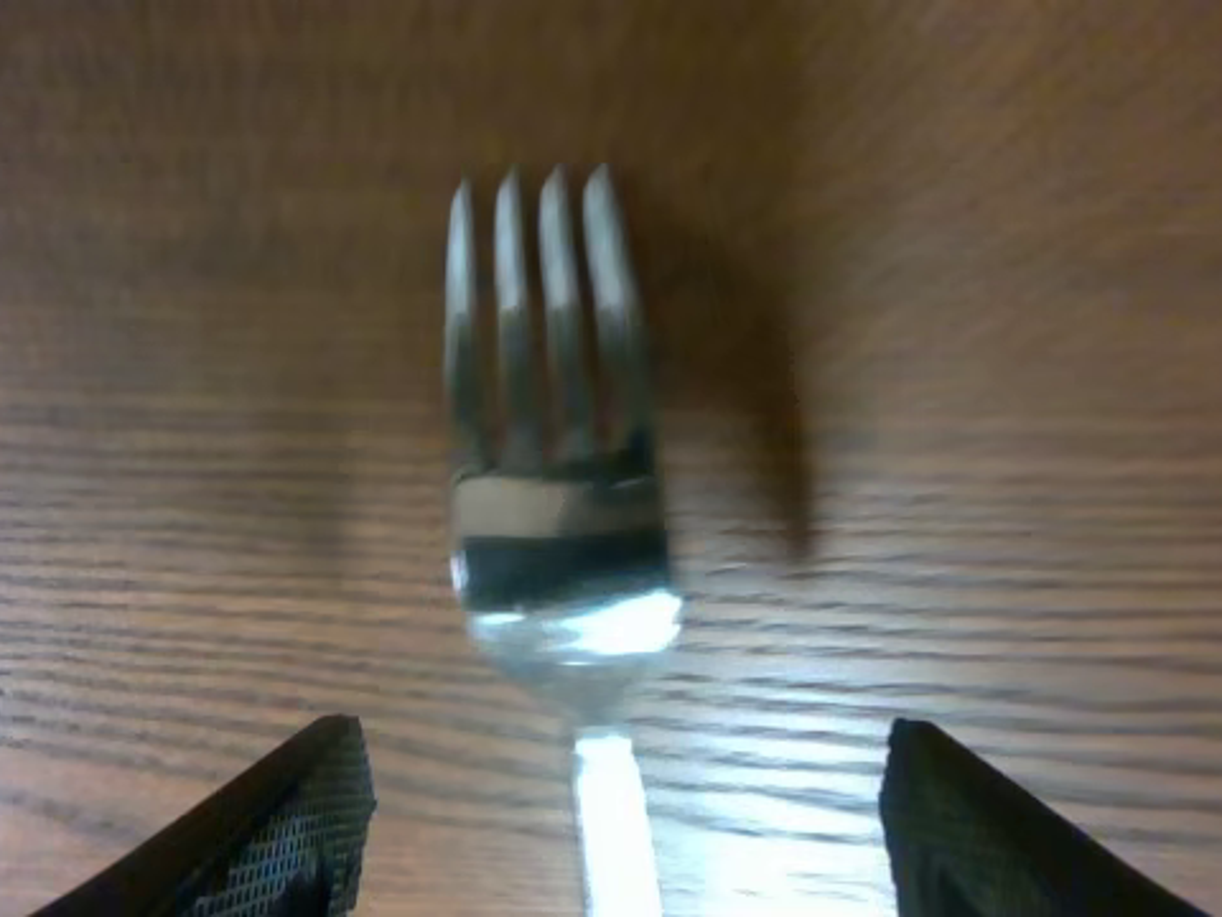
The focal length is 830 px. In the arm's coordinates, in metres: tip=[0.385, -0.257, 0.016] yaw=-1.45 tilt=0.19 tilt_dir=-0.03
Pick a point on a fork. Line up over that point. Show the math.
Fork: pixel (563, 584)
Going straight down, the gripper lands at: (610, 647)
Gap right in the picture ≈ -0.006 m
Gap up in the picture ≈ 0.019 m
Picture right, in the arm's axes = (cos(yaw), sin(yaw)) = (cos(-1.45), sin(-1.45)) = (0.121, -0.993)
Picture up, in the arm's axes = (-sin(yaw), cos(yaw)) = (0.993, 0.121)
Move = gap right · picture right + gap up · picture up = -0.006 · (0.121, -0.993) + 0.019 · (0.993, 0.121) = (0.018, 0.008) m
Target = tip + move = (0.385, -0.257) + (0.018, 0.008) = (0.403, -0.249) m
Length of the move = √(0.018² + 0.008²) = 0.01970 m
Lined up before the move (within 0.02 m)? 0.01970 < 0.02, so yes
